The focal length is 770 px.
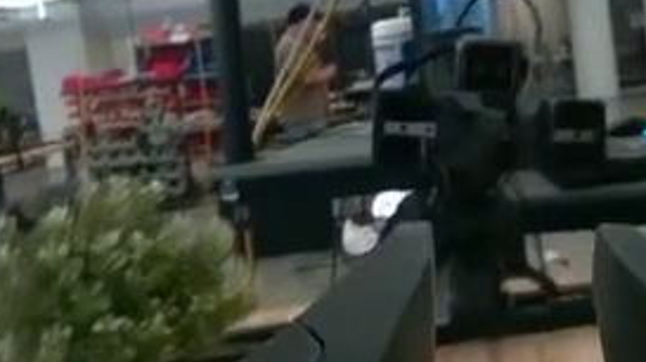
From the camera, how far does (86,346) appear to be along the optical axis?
0.525 meters

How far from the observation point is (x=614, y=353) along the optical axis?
0.093 metres

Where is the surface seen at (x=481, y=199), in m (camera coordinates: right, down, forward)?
(0.132, 0.016, 0.624)

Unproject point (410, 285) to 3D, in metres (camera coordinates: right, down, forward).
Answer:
(0.010, 0.011, 0.085)

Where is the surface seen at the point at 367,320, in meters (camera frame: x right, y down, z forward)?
(0.005, 0.014, 0.077)

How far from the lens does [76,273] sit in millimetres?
525

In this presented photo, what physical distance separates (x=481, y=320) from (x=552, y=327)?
5.4cm

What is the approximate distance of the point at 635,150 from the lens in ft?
2.377

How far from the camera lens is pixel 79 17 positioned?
452.9 centimetres

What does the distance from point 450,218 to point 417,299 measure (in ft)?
1.823

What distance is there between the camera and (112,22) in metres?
4.529

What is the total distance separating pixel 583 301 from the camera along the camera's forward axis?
575 mm

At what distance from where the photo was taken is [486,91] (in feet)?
1.936

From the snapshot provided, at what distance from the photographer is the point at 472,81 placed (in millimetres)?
587

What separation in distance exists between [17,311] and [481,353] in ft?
0.988
